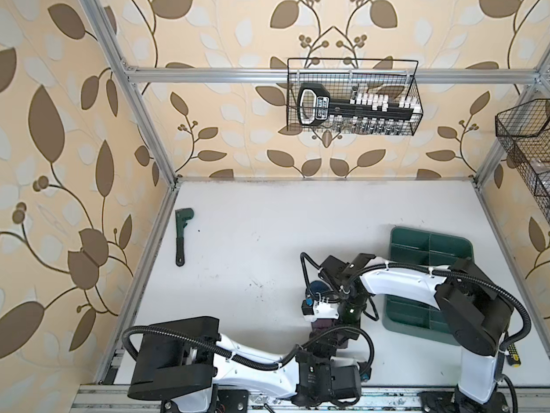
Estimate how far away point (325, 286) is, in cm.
77.0
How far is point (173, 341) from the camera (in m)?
0.45
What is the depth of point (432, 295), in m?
0.51
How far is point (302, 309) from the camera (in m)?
0.79
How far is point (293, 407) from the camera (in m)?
0.76
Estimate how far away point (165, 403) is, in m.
0.46
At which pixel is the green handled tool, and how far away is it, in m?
(179, 237), 1.053 m
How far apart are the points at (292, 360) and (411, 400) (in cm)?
39.8
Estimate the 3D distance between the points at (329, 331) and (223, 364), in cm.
28.4
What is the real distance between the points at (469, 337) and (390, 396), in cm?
39.0
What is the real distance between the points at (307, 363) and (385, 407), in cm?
31.4
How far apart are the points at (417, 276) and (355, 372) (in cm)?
21.5
